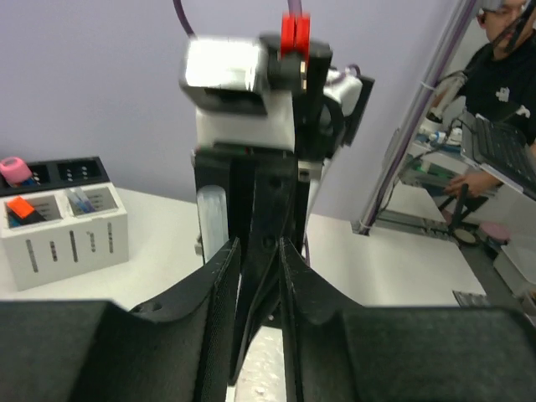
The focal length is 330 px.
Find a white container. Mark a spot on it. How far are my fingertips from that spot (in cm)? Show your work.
Where the fingertips would meet: at (255, 257), depth ≈ 14.8 cm
White container: at (71, 244), depth ≈ 57.7 cm
Ahead = object depth − fingertip depth = 57.7 − 14.8 = 42.9 cm
Right of the fingertips ≈ -35.1 cm
Down from the fingertips ≈ 4.9 cm
Total distance = √(ahead² + right² + down²) = √(42.9² + (-35.1)² + 4.9²) = 55.6 cm
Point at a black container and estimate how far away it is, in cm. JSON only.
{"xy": [53, 175], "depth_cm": 65.0}
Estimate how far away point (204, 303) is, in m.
0.079
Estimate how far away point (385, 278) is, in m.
0.794
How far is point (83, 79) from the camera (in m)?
0.768
